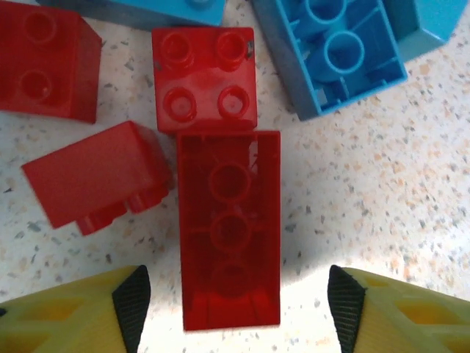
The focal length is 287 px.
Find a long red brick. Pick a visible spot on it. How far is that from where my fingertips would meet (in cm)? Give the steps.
Where the fingertips would meet: pixel (239, 281), depth ≈ 9.3 cm
Long red brick: pixel (230, 228), depth ≈ 9.2 cm
Ahead = object depth - fingertip depth = 9.2 - 9.3 = -0.1 cm
Right of the fingertips ≈ -0.3 cm
Down from the fingertips ≈ -1.8 cm
Distance = sqrt(ahead^2 + right^2 + down^2) = sqrt((-0.1)^2 + (-0.3)^2 + (-1.8)^2) = 1.8 cm
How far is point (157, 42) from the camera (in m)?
0.086
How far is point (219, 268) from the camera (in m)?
0.092
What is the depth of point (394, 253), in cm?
12.0
